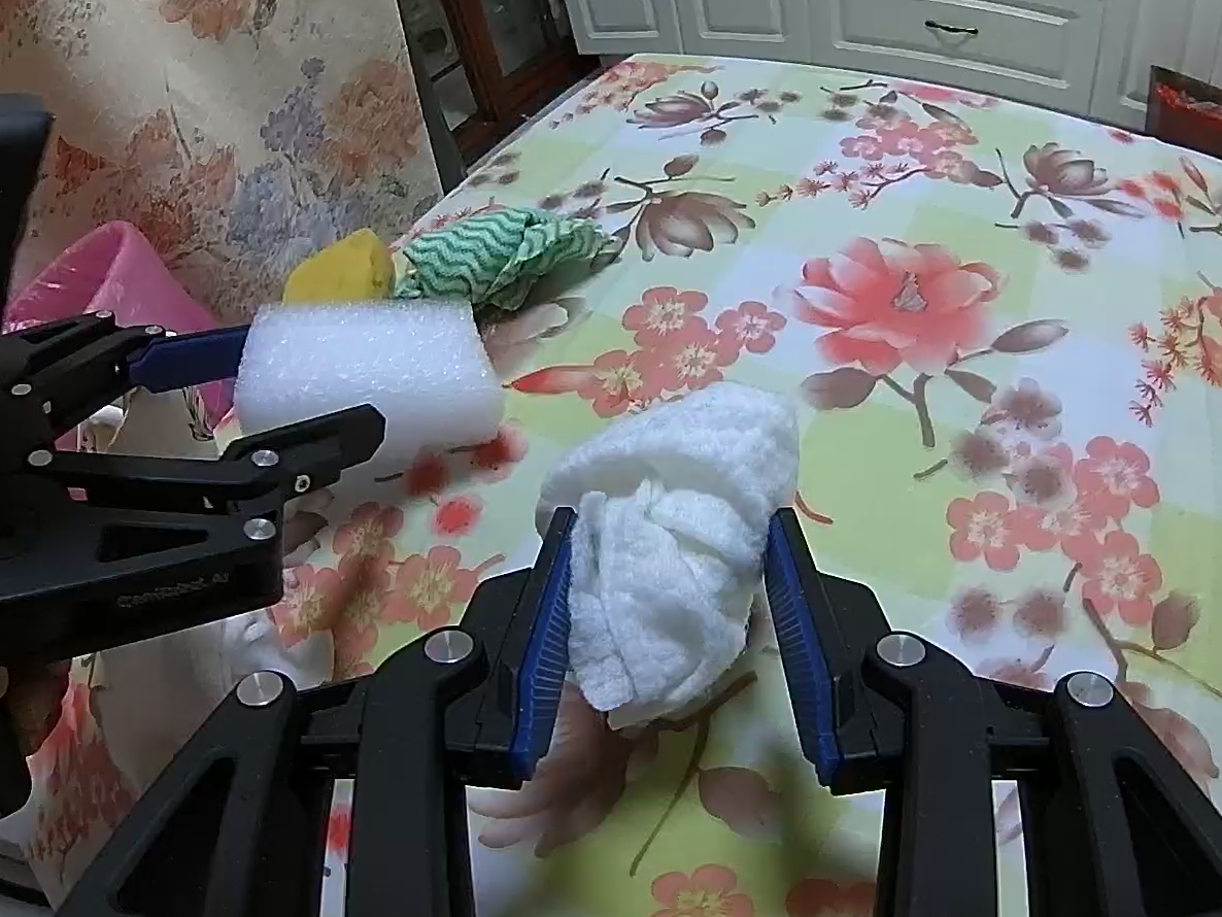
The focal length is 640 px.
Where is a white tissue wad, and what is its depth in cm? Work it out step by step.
Location: (677, 490)
Opposite edges: (652, 408), (716, 682)
Size in pixels = √((716 − 652)² + (682 − 408)²) = 281 px
Physical size ≈ 5.3 cm
Depth = focal length × physical size / size in pixels = 640 × 5.3 / 281 = 12.1 cm
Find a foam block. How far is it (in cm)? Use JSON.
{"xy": [413, 360], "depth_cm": 19.3}
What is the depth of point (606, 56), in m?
1.84
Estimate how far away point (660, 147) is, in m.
0.32
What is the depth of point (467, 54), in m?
1.66
